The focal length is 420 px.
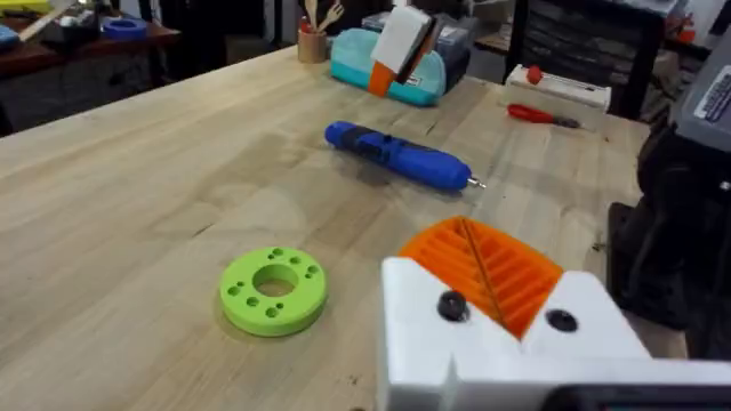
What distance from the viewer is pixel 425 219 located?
470 millimetres

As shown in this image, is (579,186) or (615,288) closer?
(615,288)

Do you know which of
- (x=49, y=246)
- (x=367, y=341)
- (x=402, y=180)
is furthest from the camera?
(x=402, y=180)

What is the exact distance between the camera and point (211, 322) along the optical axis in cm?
32.7

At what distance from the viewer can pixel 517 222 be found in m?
0.485

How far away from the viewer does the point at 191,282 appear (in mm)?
357

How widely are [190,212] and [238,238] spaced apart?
0.216 ft

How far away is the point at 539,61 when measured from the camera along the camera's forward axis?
1343mm

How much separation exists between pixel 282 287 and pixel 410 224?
0.165 meters

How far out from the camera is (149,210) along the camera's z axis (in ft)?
1.407

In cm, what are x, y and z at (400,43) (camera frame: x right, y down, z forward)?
(3.7, -15.9, 39.9)

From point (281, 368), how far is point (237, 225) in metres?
0.173

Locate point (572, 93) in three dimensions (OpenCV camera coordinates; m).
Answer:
(0.375, -0.208, 0.741)

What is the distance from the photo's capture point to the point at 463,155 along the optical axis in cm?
60.4

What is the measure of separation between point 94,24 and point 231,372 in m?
1.267

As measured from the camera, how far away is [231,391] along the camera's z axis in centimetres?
28.4

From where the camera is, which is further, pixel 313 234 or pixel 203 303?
pixel 313 234

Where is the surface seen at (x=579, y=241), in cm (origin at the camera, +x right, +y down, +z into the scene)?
(24.5, 3.6, 46.8)

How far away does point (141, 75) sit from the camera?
2456 mm

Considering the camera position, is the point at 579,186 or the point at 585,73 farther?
the point at 585,73

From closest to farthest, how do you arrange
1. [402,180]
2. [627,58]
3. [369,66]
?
[402,180] → [369,66] → [627,58]

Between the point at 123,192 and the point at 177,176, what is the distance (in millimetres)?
59
